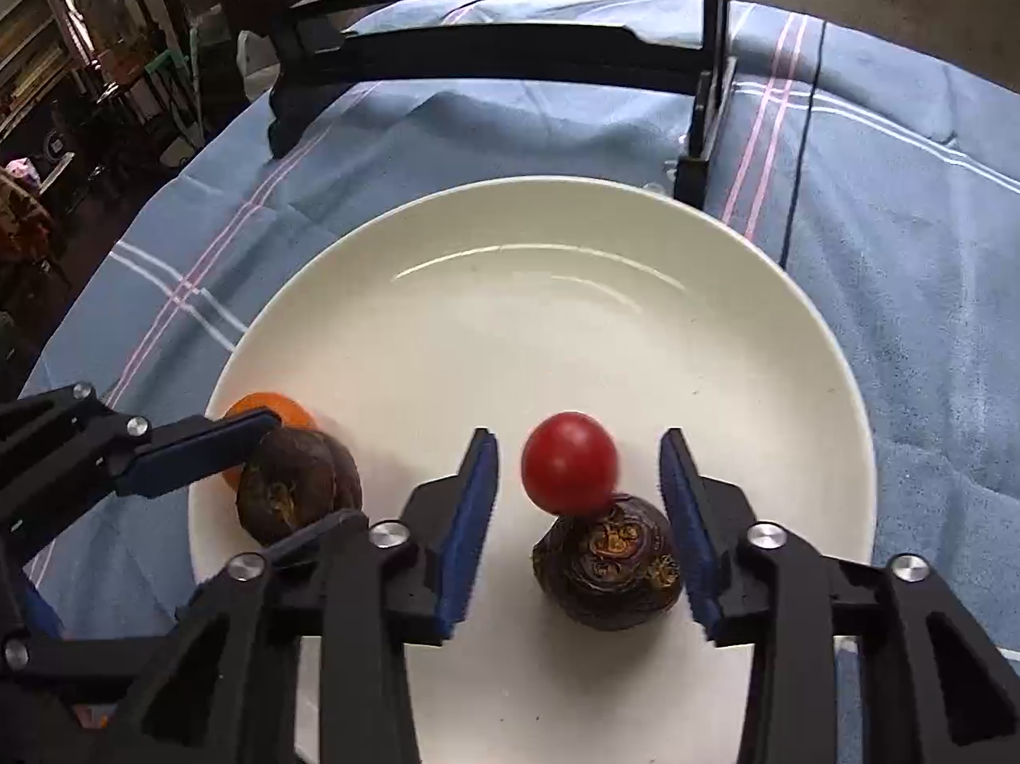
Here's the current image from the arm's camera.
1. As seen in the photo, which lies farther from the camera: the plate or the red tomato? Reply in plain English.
As for the plate and the red tomato, the farther away is the plate.
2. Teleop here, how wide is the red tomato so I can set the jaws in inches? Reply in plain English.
The breadth of the red tomato is about 1.1 inches.
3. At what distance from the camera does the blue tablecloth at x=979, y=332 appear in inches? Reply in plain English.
From the viewpoint of this photo, the blue tablecloth is 7.3 inches away.
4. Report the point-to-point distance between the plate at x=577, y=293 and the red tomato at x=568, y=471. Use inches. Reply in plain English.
The straight-line distance between the plate and the red tomato is 3.9 inches.
